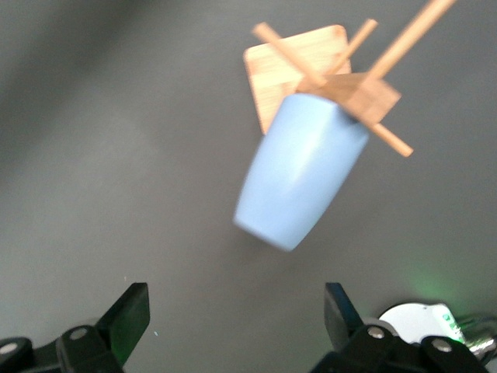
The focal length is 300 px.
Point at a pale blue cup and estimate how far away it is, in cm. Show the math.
Position in the image: (311, 147)
Endpoints: (261, 238), (334, 103)
Size in pixels = √((334 − 261)² + (238 − 103)²) = 153 px
True size ≈ 11.0 cm
Distance from the camera = focal length × true size / size in pixels = 300 × 11.0 / 153 = 21.6 cm
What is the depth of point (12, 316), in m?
0.69
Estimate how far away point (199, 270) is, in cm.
63.0
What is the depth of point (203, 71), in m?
0.50
